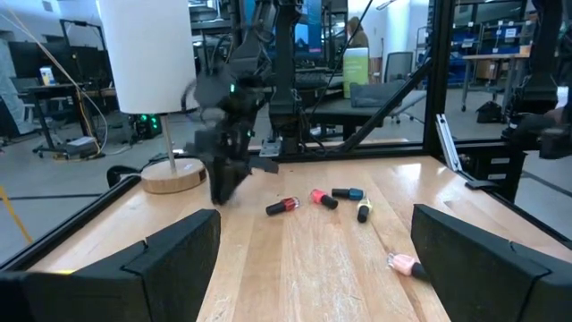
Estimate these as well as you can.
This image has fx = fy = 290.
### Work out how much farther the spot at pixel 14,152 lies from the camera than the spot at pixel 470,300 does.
about 396.9 cm

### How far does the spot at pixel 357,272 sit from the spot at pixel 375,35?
about 493.7 cm

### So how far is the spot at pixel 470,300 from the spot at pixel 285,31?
about 67.8 cm

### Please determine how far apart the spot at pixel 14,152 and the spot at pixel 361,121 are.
about 511.5 cm

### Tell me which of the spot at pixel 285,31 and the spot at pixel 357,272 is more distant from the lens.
the spot at pixel 285,31

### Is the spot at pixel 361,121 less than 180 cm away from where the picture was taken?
yes

